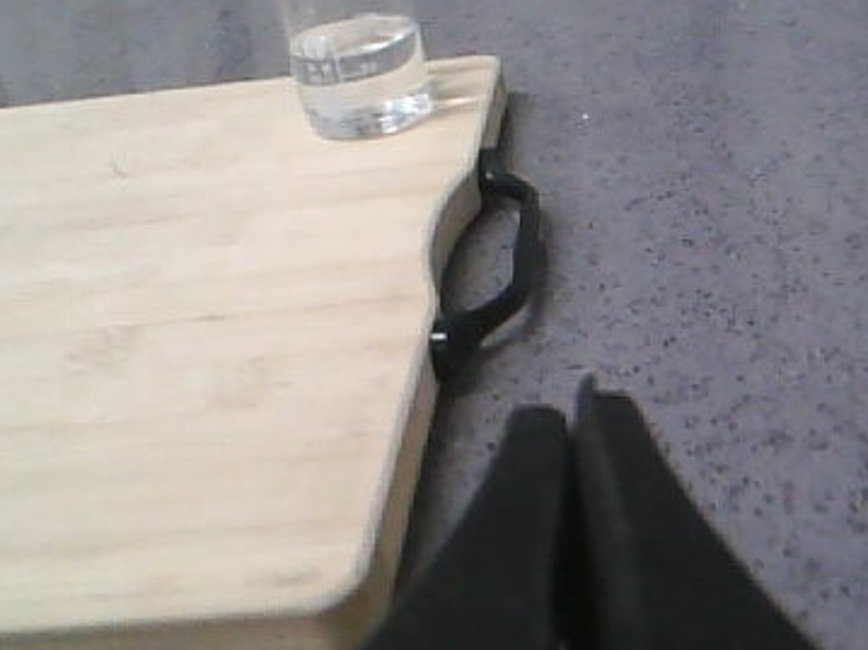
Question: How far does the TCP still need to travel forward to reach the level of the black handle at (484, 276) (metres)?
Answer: 0.210

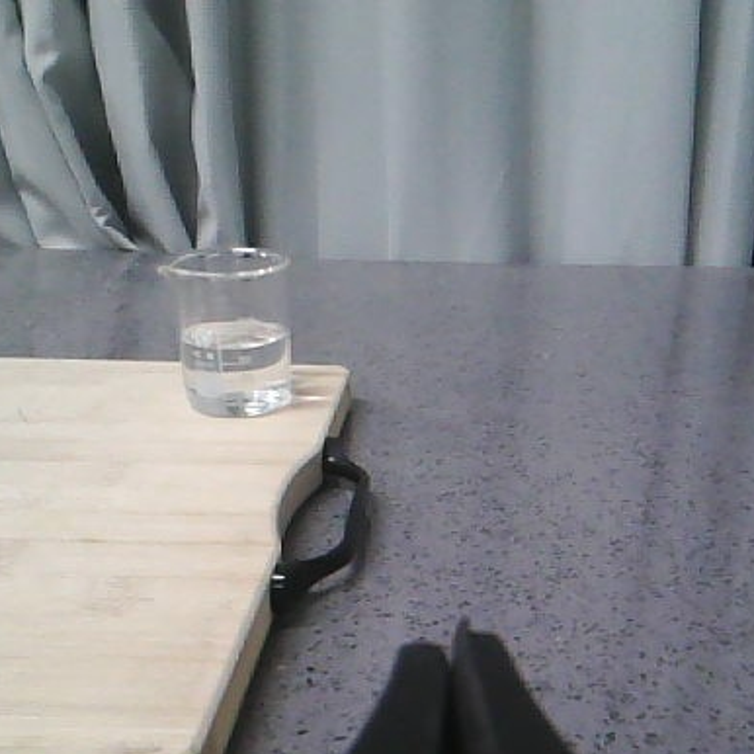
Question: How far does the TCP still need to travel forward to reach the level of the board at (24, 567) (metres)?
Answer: 0.153

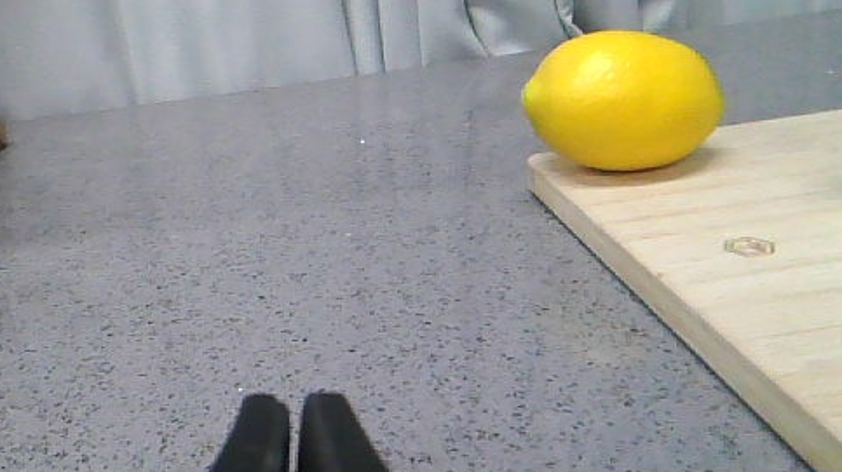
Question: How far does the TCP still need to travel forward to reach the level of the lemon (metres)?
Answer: 0.263

